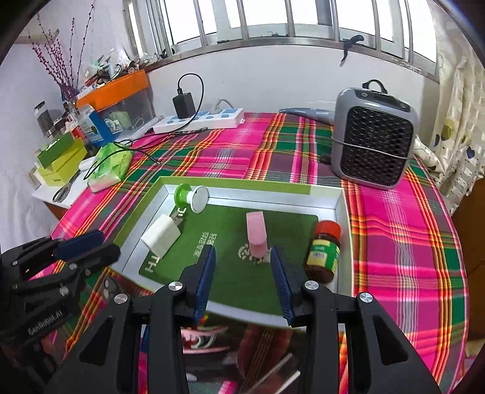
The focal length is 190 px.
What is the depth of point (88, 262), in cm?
10.2
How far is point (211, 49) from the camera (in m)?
0.435
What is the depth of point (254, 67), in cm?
45.5
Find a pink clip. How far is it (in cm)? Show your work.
Pixel: (255, 219)
Edges: (254, 212), (259, 258)
Apparent size = √((259 - 254)² + (258 - 212)²) = 46 px
Real size ≈ 4.7 cm
Depth = focal length × real size / apparent size = 190 × 4.7 / 46 = 19.4 cm
